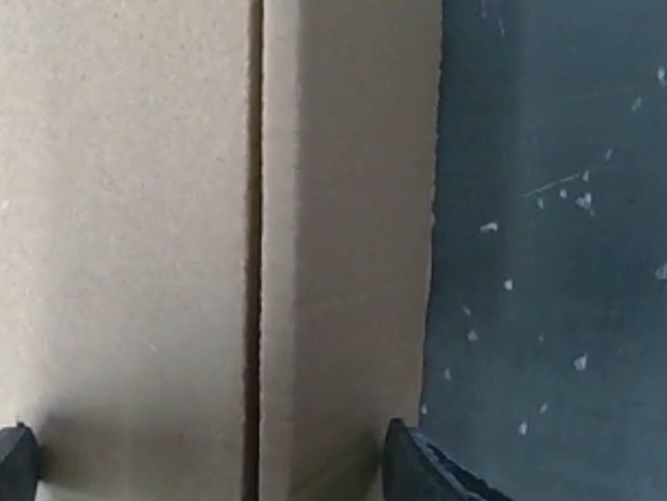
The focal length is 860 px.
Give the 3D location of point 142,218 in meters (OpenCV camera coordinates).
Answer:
(-0.027, -0.004, 0.121)

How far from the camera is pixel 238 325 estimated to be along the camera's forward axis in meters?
0.114

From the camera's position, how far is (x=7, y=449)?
0.123 metres

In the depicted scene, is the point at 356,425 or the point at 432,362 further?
the point at 432,362

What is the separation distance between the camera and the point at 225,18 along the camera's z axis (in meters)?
0.111

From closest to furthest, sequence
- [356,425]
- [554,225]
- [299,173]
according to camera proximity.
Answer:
[299,173]
[356,425]
[554,225]

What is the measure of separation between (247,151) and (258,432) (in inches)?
1.50

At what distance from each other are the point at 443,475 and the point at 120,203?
60mm

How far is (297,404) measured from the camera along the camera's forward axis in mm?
116

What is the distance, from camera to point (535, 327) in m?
0.162

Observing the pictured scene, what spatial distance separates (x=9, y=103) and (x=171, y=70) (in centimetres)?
3.3

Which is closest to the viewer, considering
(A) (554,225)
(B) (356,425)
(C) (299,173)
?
(C) (299,173)

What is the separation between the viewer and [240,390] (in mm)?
115

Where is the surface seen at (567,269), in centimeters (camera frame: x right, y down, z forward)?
(4.2, 0.4, 15.9)

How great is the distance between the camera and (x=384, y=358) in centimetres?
14.7

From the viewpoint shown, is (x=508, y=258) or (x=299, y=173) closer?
(x=299, y=173)

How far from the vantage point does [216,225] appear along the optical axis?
0.376 ft

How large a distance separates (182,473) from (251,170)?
45 mm

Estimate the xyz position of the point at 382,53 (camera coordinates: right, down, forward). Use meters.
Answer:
(0.007, -0.030, 0.136)

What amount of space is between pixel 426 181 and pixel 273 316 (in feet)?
0.189

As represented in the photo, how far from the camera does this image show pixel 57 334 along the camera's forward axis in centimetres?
13.1

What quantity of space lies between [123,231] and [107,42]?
0.027m
